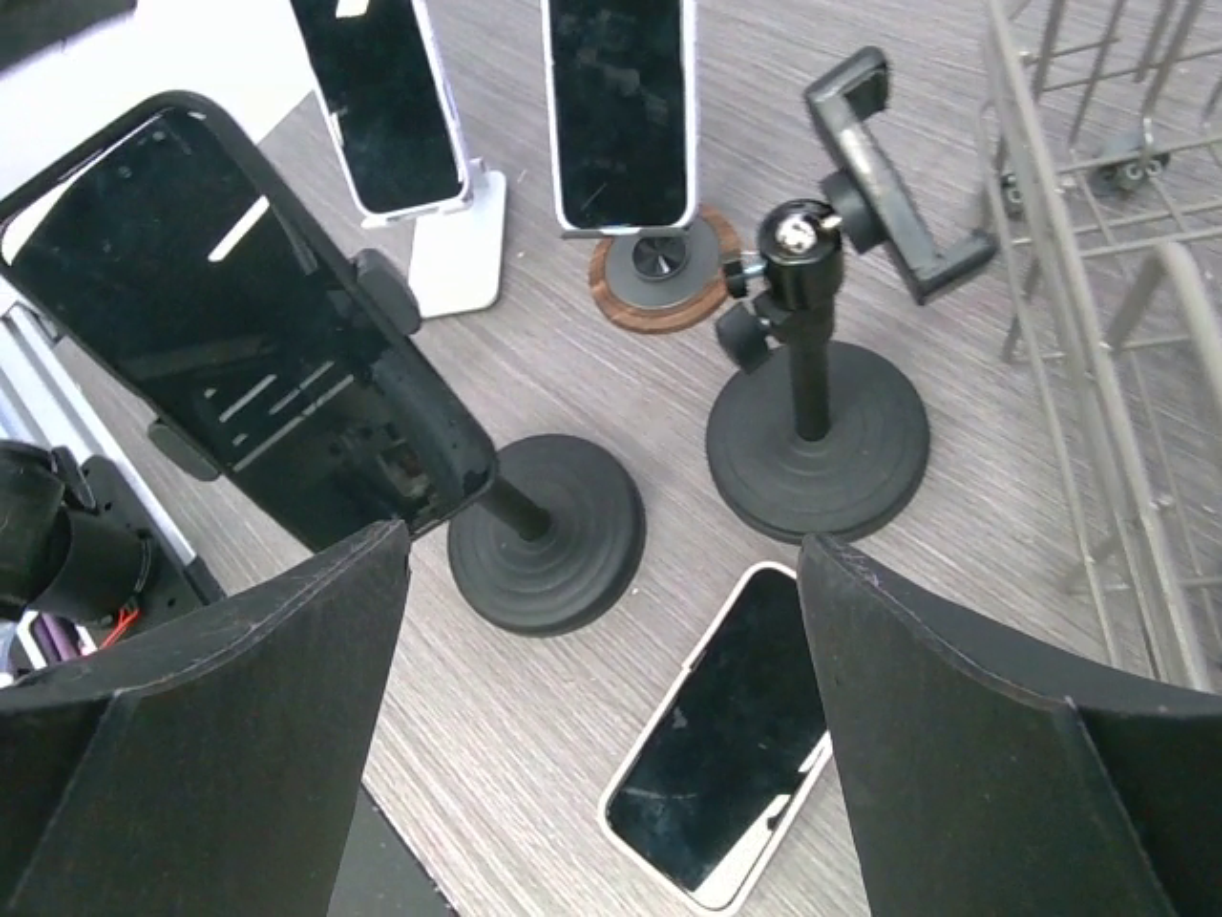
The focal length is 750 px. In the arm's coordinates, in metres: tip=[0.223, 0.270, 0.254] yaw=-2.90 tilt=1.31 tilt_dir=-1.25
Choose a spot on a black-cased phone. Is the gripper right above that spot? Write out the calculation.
Black-cased phone: pixel (163, 243)
Going straight down, the gripper lands at: (746, 690)
Offset right in the picture: about -0.122 m
Offset up in the picture: about 0.092 m
Picture right, in the arm's axes = (cos(yaw), sin(yaw)) = (cos(-2.90), sin(-2.90)) = (-0.971, -0.239)
Picture up, in the arm's axes = (-sin(yaw), cos(yaw)) = (0.239, -0.971)
Move = offset right * picture right + offset up * picture up = -0.122 * (-0.971, -0.239) + 0.092 * (0.239, -0.971) = (0.140, -0.060) m
Goal = tip + move = (0.223, 0.270) + (0.140, -0.060) = (0.363, 0.210) m
Distance to move = sqrt(0.140^2 + (-0.060)^2) = 0.152 m
Lined up (within 0.02 m)? 0.152 >= 0.02, so no
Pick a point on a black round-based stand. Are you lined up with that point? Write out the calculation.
Black round-based stand: pixel (545, 553)
Going straight down, the gripper lands at: (746, 690)
Offset right in the picture: about -0.099 m
Offset up in the picture: about 0.072 m
Picture right, in the arm's axes = (cos(yaw), sin(yaw)) = (cos(-2.90), sin(-2.90)) = (-0.971, -0.239)
Picture up, in the arm's axes = (-sin(yaw), cos(yaw)) = (0.239, -0.971)
Move = offset right * picture right + offset up * picture up = -0.099 * (-0.971, -0.239) + 0.072 * (0.239, -0.971) = (0.113, -0.046) m
Goal = tip + move = (0.223, 0.270) + (0.113, -0.046) = (0.336, 0.224) m
Distance to move = sqrt(0.113^2 + (-0.046)^2) = 0.122 m
Lined up (within 0.02 m)? 0.122 >= 0.02, so no
